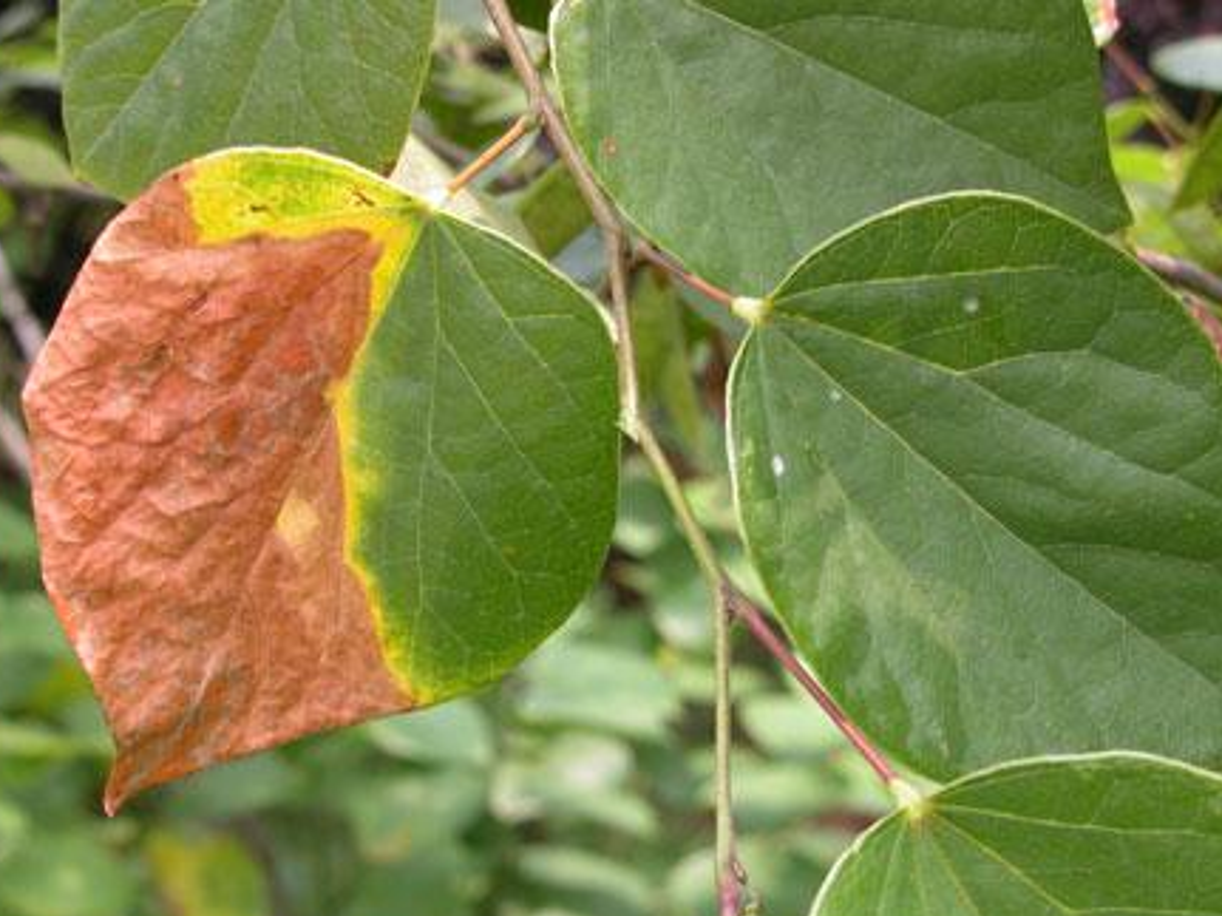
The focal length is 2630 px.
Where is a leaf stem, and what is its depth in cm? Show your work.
Location: (812, 687)
Edge pixels: (732, 594), (897, 792)
Size in pixels = sqrt((897 - 732)^2 + (792 - 594)^2) = 258 px
Actual size ≈ 3.4 cm
Depth = focal length * actual size / size in pixels = 2630 * 3.4 / 258 = 34.7 cm
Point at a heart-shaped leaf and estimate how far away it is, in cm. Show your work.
Location: (310, 458)
Edge pixels: (111, 798), (497, 236)
Size in pixels = sqrt((497 - 111)^2 + (798 - 236)^2) = 682 px
Actual size ≈ 8.2 cm
Depth = focal length * actual size / size in pixels = 2630 * 8.2 / 682 = 31.6 cm
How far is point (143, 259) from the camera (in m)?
0.309
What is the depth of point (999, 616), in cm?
31.1
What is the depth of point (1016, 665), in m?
0.309
